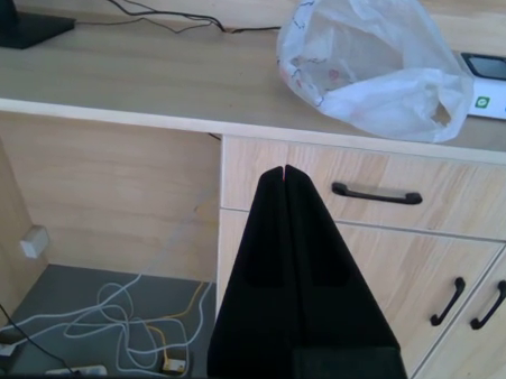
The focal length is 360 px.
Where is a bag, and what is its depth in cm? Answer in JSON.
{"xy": [370, 57], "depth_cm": 66.7}
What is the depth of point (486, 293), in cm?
66.4
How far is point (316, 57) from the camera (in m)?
0.699
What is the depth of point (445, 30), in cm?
84.6
